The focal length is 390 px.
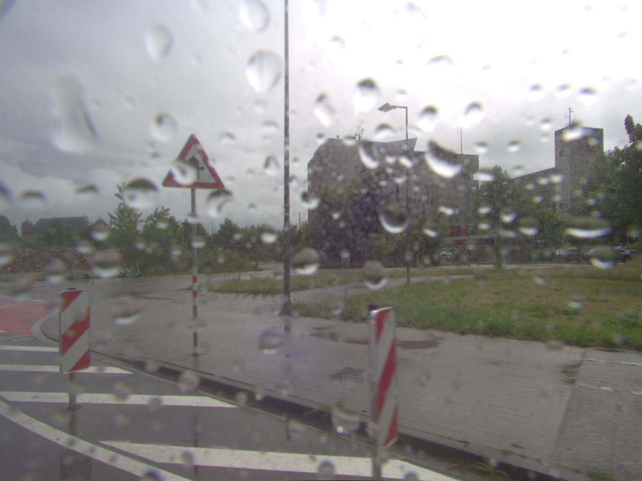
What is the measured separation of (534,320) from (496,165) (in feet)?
79.5

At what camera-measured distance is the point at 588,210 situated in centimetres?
3069

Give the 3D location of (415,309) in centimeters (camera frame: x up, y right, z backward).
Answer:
(-147, 208, -859)

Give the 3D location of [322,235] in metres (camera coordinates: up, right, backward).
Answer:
(0.51, 0.11, -39.31)

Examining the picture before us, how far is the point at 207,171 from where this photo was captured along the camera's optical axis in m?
5.58

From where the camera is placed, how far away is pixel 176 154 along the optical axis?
5.61 metres

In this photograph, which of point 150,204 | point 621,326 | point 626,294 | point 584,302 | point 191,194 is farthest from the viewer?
point 626,294

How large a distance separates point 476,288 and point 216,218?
36.0 feet

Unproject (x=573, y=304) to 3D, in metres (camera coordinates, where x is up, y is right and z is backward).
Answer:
(-1.52, 6.19, -9.39)

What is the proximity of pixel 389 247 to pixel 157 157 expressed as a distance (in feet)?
132

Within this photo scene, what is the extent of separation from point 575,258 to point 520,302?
39.8m

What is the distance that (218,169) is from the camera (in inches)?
228

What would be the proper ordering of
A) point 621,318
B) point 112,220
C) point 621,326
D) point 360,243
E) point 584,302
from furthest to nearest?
point 360,243 > point 112,220 > point 584,302 > point 621,318 > point 621,326

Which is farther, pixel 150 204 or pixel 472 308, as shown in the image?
pixel 472 308

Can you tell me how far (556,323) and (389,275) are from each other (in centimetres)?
1505

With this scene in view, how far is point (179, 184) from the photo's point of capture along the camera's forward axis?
17.7ft

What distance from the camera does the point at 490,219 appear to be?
1044 inches

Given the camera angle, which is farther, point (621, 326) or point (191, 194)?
point (621, 326)

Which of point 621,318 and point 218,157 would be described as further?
point 621,318

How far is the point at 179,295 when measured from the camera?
47.1 ft

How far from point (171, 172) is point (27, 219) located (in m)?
1.91

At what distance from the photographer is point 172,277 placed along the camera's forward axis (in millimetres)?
25990

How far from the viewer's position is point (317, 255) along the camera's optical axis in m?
39.1
